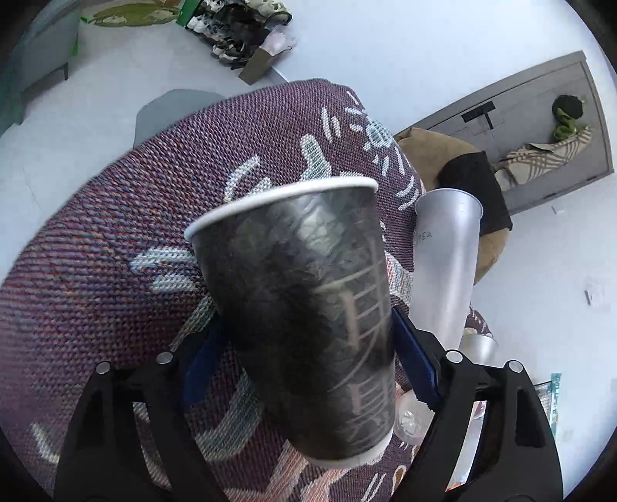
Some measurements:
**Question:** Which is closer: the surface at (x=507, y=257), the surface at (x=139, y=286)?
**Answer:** the surface at (x=139, y=286)

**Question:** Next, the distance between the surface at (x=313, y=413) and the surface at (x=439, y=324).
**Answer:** approx. 16.5cm

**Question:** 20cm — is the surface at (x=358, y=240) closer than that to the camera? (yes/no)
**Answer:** yes

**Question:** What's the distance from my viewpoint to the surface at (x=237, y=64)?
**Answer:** approx. 116.2cm

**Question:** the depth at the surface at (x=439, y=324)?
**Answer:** approx. 19.1cm

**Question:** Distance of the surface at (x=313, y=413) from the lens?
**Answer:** approx. 7.8cm

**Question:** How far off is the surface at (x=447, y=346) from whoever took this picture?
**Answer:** approx. 18.6cm

